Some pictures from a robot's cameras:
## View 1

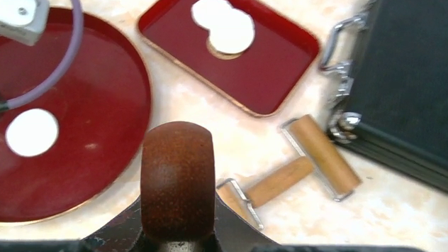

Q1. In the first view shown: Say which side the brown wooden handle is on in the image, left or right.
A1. right

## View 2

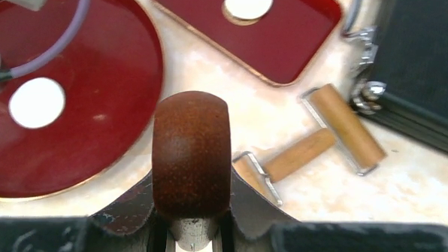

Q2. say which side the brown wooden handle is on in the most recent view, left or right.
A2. right

